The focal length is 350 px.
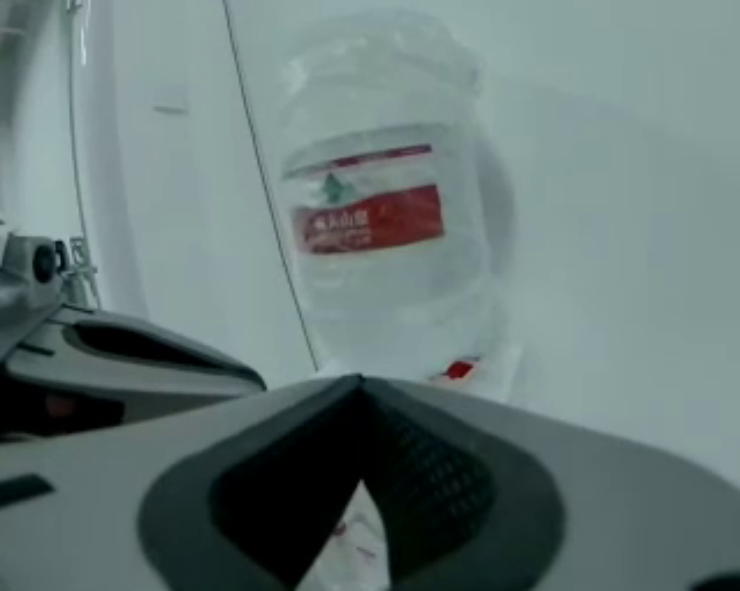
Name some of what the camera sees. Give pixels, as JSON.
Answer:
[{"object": "clear water container", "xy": [376, 223]}]

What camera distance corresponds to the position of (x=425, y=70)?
0.931ft

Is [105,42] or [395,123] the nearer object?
[395,123]

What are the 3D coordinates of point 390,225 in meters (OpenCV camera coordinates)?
(0.020, -0.068, 0.340)

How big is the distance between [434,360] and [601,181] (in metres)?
0.326

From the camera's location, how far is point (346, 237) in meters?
0.363

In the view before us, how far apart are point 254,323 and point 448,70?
744mm

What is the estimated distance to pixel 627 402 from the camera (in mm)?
477

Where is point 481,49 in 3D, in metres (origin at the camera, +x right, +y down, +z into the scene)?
(0.166, -0.355, 0.419)

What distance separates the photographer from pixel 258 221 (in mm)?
754

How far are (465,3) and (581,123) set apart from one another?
0.849 ft

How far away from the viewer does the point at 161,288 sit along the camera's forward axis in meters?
0.738

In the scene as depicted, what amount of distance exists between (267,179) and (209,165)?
219 mm

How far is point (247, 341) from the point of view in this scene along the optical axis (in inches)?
35.67

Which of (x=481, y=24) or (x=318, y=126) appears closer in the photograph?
(x=318, y=126)

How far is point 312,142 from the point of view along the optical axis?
1.160 feet

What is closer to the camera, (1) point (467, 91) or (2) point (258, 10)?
(1) point (467, 91)

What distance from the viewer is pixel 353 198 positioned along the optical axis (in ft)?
1.119
